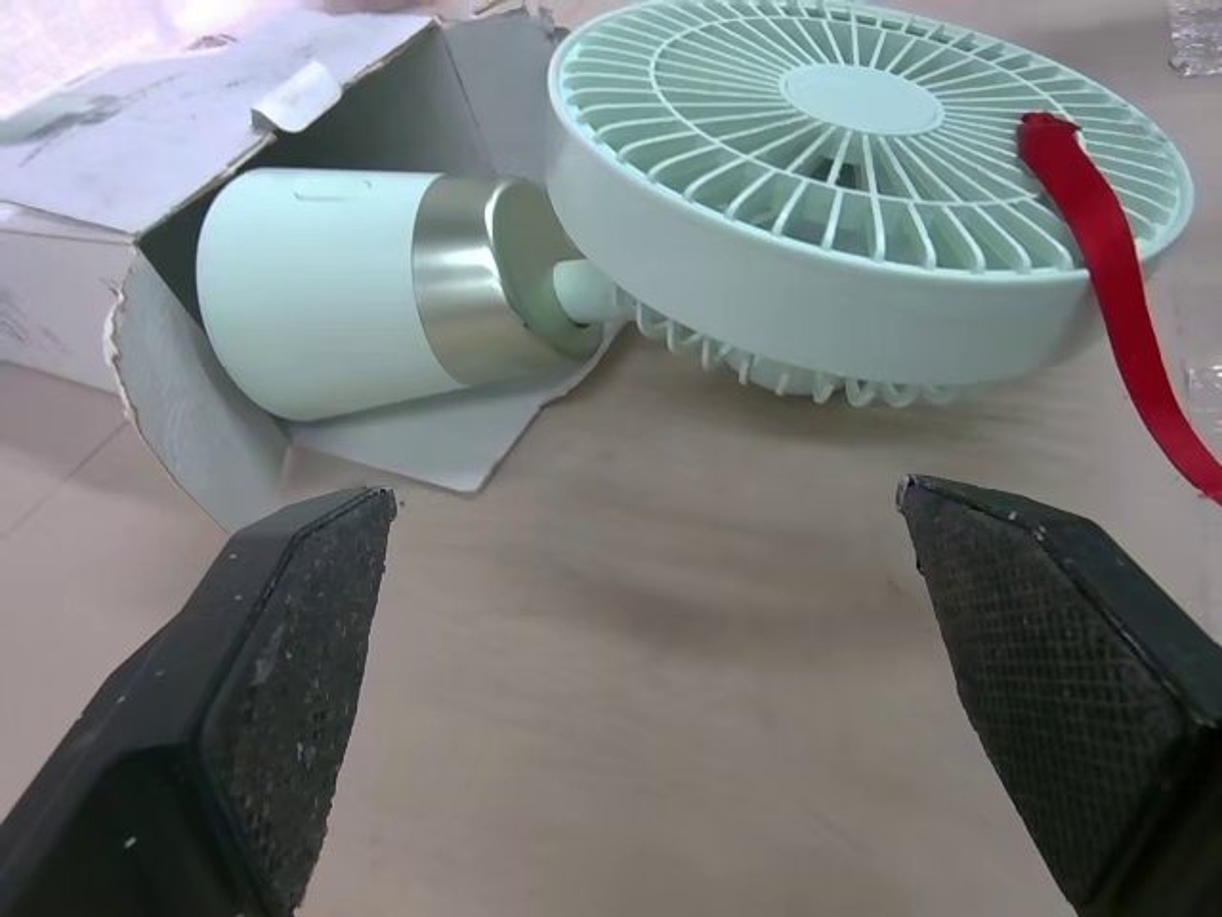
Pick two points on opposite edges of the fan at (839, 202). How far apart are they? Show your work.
Real size ≈ 12.2 cm
Edge pixels: (551, 147), (1154, 263)
Size in the image = √((1154 - 551)² + (263 - 147)²) = 614 px
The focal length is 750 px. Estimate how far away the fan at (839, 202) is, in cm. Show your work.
Distance = focal length × real size / size in the image = 750 × 12.2 / 614 = 14.9 cm
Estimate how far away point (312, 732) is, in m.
0.070
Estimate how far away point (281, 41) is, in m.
0.294
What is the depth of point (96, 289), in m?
0.239
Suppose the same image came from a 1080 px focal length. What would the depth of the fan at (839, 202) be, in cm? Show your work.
Distance = focal length × real size / size in the image = 1080 × 12.2 / 614 = 21.5 cm
